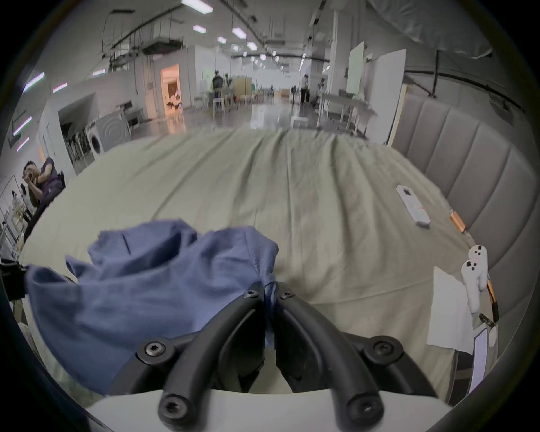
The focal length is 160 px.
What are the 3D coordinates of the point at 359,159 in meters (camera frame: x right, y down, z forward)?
(0.311, -0.197, 0.476)

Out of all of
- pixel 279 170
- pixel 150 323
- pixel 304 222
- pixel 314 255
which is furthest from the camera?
pixel 279 170

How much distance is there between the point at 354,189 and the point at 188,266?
356mm

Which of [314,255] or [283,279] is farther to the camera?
[314,255]

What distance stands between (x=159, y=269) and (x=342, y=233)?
0.901ft

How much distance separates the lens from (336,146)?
547 mm

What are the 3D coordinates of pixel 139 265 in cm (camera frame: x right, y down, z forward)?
(-17.7, 6.7, 16.1)

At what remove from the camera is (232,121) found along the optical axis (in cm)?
307.8

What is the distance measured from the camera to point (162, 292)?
0.14m

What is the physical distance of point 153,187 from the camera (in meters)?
0.33

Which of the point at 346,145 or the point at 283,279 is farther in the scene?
the point at 346,145

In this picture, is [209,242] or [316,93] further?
[316,93]

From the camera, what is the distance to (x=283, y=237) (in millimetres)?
239

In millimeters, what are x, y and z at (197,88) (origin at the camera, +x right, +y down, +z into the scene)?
(-2926, -5158, 4623)

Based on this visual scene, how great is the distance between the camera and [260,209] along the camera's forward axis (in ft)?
0.92

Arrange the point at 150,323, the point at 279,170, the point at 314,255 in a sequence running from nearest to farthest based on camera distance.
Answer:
the point at 150,323, the point at 314,255, the point at 279,170

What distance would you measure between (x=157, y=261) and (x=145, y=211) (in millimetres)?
162

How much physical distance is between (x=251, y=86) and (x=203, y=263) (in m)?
7.31

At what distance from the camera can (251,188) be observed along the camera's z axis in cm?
32.3

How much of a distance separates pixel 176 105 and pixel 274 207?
7875 mm

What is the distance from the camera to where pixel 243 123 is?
9.589 feet

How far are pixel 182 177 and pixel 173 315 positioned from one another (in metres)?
0.33

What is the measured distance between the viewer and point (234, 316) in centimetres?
6.8
